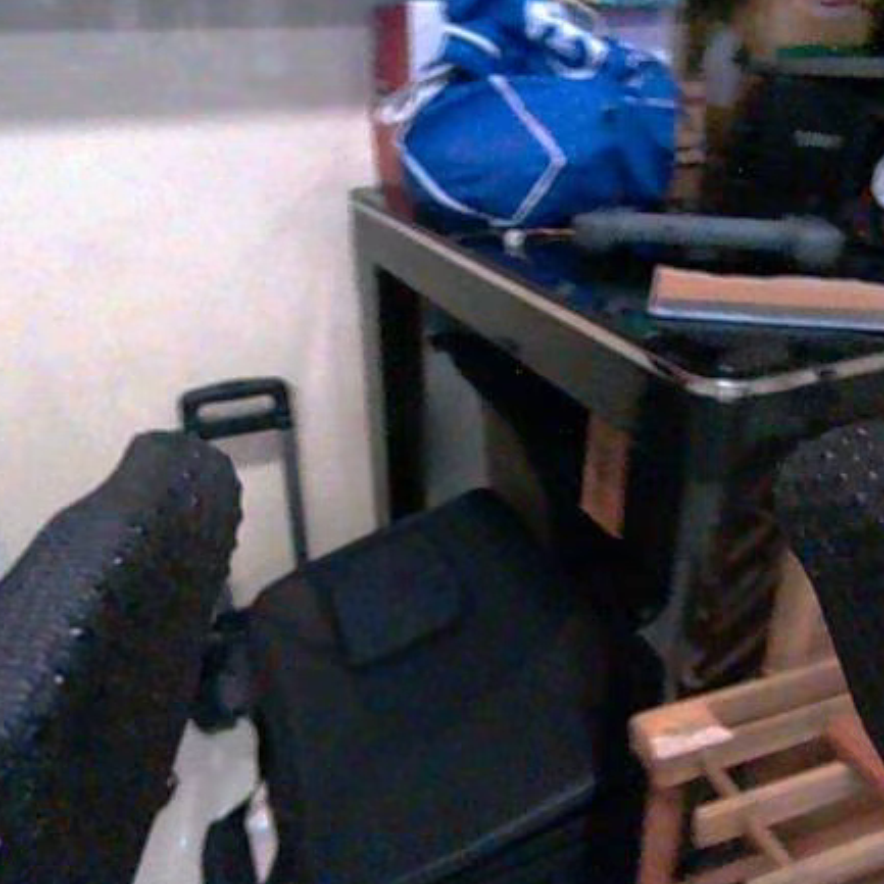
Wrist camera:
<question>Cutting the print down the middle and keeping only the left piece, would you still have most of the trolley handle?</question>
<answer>Yes.</answer>
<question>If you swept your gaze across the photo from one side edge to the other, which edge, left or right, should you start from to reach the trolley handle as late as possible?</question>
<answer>Right.</answer>
